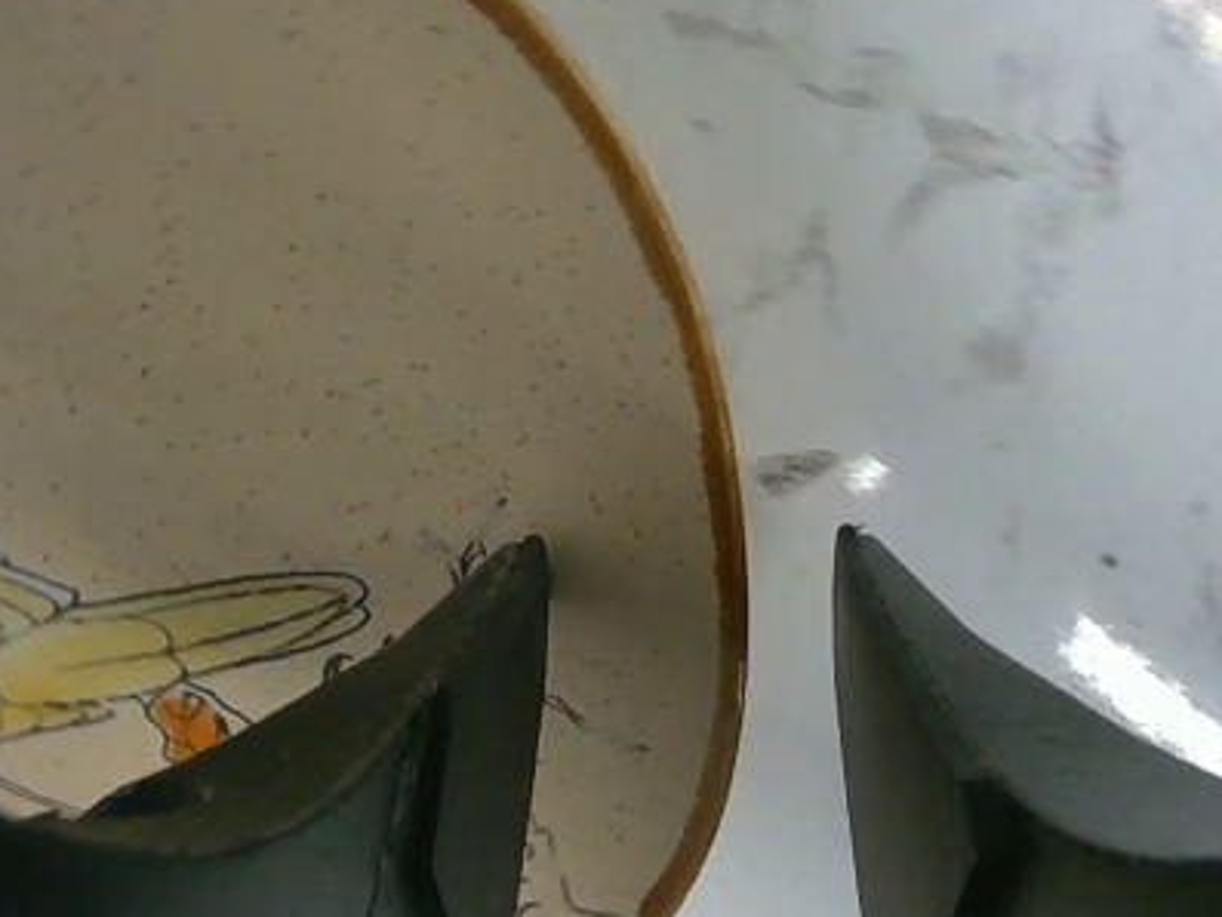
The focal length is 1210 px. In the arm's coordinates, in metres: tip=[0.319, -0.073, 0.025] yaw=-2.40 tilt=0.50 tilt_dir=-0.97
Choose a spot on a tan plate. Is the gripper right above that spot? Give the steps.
Tan plate: at (186, 272)
Where the gripper would land: (679, 502)
Error right in the image ≈ -0.058 m
Error up in the image ≈ 0.034 m
Image right, in the arm's axes = (cos(yaw), sin(yaw)) = (cos(-2.40), sin(-2.40)) = (-0.737, -0.675)
Image up, in the arm's axes = (-sin(yaw), cos(yaw)) = (0.675, -0.737)
Move = error right × image right + error up × image up = -0.058 × (-0.737, -0.675) + 0.034 × (0.675, -0.737) = (0.066, 0.014) m
Goal = tip + move = (0.319, -0.073) + (0.066, 0.014) = (0.385, -0.059) m
Length of the move = √(0.066² + 0.014²) = 0.067 m
Lined up (within 0.02 m)? 0.067 ≥ 0.02, so no
